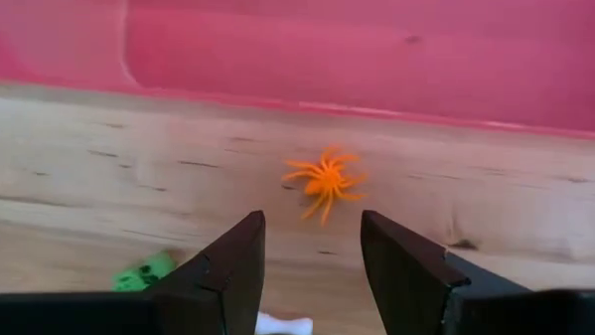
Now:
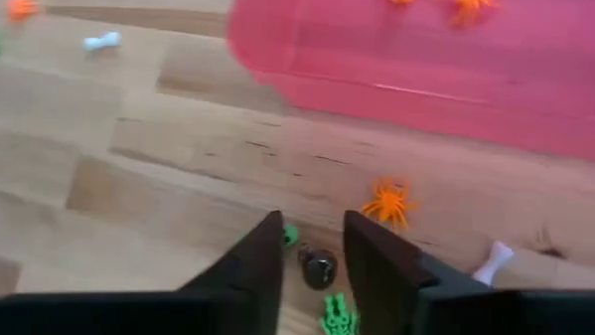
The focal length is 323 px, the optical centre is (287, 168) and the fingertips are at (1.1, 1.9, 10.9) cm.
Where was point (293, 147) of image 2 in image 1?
[151, 153]
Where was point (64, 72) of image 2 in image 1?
out of view
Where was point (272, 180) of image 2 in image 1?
[131, 199]
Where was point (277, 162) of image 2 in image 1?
[133, 175]
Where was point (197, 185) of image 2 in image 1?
[29, 217]
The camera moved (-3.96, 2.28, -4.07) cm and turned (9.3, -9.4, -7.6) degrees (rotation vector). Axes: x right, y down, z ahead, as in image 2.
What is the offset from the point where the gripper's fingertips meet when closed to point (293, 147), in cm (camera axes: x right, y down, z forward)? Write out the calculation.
Match in image 1: (151, 153)
Lens distortion: small
Corrected for the turn = (151, 153) rotated by (-9.3, 9.4, 7.6) degrees = (209, 191)
Shift in x = 209 - 293 = -84 px
Pixels from centre = 209 - 287 = -78 px
Depth = (focal length * move right - pixels from centre * move ahead) / shift = (323 * (-3.96) - (-78) * (-4.07)) / (-84) = (-1279.08 - 317.46) / (-84) = -1596.54 / (-84) = 19.0 cm
Right of the camera = (x - centre x) * depth / focal length = (293 - 287) * 19.0 / 323 = 0.4 cm
Down from the camera = (y - centre y) * depth / focal length = (147 - 168) * 19.0 / 323 = -1.2 cm
Offset = (right, down, depth) - fingertips = (0.4, -1.2, 19.0) - (1.1, 1.9, 10.9) = (-0.7, -3.1, 8.1) cm
Would closing now pinch that exact spot? no
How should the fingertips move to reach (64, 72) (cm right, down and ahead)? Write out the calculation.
Match in image 1: out of view, so can't triangulate
Depth: about 23.2 cm
Right of the camera: about -16.3 cm
Down from the camera: about -7.0 cm
Offset = (right, down, depth) - fingertips = (-16.3, -7.0, 23.2) - (1.1, 1.9, 10.9) = (-17.4, -8.9, 12.3) cm
Would closing now pinch that exact spot? no
